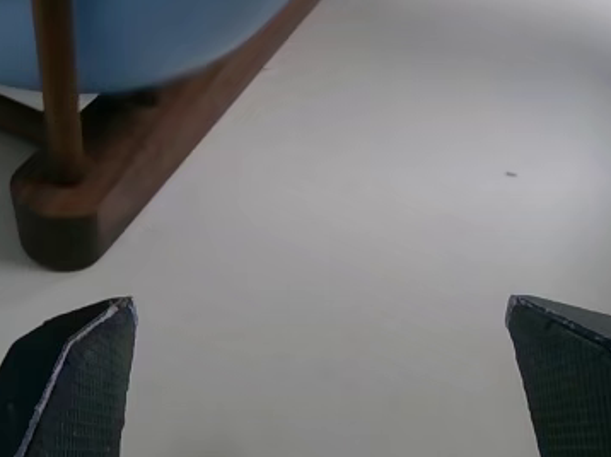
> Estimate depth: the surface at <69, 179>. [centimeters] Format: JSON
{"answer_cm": 15.4}
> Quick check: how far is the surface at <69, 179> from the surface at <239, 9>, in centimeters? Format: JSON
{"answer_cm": 5.5}
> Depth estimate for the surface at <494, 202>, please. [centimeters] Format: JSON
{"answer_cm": 21.3}
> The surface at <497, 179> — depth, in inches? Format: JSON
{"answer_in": 8.7}
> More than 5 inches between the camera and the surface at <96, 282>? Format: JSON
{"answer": true}
